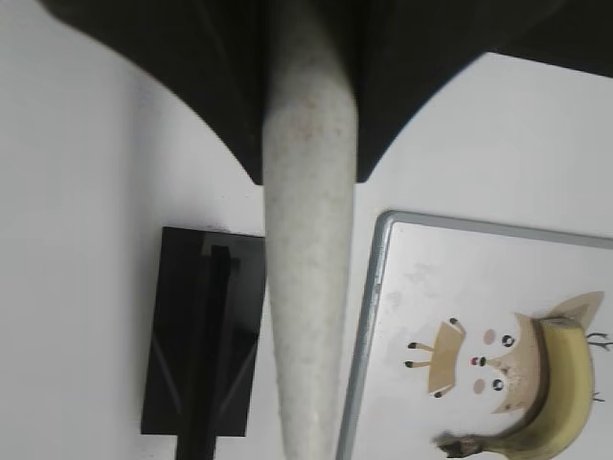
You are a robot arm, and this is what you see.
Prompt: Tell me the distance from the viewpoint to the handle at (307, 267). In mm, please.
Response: 90

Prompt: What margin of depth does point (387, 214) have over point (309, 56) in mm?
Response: 273

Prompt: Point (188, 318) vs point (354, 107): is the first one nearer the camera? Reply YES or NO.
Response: NO

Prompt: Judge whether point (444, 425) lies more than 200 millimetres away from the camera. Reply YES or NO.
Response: YES

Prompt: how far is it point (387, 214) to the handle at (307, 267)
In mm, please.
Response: 278

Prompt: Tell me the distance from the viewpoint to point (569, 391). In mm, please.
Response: 379

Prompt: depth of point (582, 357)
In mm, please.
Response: 372

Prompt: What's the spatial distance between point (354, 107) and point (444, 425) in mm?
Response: 365

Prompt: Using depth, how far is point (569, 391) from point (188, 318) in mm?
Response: 305

